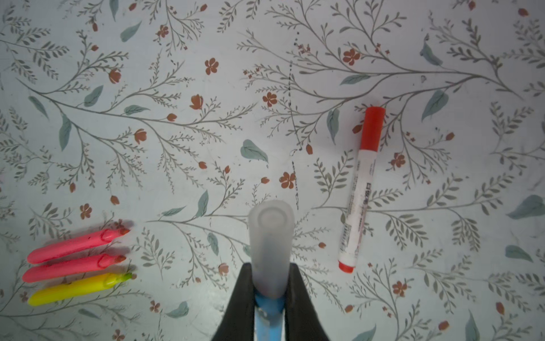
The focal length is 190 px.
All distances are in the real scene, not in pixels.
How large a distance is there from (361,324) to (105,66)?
380mm

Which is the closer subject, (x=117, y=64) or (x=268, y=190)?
(x=268, y=190)

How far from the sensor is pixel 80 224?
0.220 m

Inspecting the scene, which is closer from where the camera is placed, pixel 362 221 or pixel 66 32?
pixel 362 221

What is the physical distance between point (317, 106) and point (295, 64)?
0.047m

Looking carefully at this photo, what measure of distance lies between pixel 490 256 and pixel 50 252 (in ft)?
1.456

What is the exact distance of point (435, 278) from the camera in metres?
0.177

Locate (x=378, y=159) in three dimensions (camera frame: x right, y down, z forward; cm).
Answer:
(10.6, -0.6, 18.6)

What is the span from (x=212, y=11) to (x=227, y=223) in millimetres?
217

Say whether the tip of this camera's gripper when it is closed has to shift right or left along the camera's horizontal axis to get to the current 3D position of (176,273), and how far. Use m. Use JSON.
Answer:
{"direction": "left", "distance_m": 0.100}

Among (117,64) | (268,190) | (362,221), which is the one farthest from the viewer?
(117,64)

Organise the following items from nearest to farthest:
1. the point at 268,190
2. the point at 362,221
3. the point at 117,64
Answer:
1. the point at 362,221
2. the point at 268,190
3. the point at 117,64

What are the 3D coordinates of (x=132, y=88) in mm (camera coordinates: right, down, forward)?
(-159, -83, 218)

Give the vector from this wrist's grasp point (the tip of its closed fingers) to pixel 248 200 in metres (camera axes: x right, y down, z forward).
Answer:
(-0.022, -0.017, 0.104)

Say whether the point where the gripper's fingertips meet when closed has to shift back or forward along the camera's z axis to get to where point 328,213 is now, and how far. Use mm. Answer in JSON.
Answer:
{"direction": "forward", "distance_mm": 96}

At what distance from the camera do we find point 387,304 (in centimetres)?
18.1

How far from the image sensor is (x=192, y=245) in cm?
20.4

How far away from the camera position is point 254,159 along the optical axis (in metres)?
0.200

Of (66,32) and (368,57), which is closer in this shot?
(368,57)

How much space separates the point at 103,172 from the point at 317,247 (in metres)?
0.251

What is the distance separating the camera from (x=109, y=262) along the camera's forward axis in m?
0.204

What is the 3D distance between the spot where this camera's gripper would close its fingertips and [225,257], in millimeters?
122

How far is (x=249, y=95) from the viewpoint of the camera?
202mm

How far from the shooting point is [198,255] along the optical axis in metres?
0.203

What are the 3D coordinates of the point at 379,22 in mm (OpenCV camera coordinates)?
(108, -134, 190)

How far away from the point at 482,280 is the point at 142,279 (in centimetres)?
33.6

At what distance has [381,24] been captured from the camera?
0.622 ft
